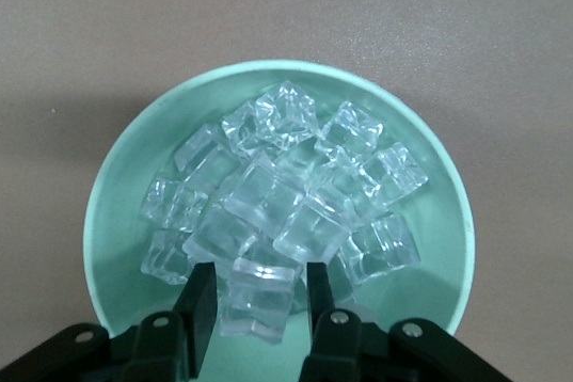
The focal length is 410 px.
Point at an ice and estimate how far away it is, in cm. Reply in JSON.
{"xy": [257, 303], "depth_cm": 15.7}
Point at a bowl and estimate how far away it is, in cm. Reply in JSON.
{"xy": [430, 290], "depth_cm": 15.0}
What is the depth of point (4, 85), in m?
0.189
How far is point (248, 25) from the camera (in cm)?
18.3
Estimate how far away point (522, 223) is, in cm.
18.9
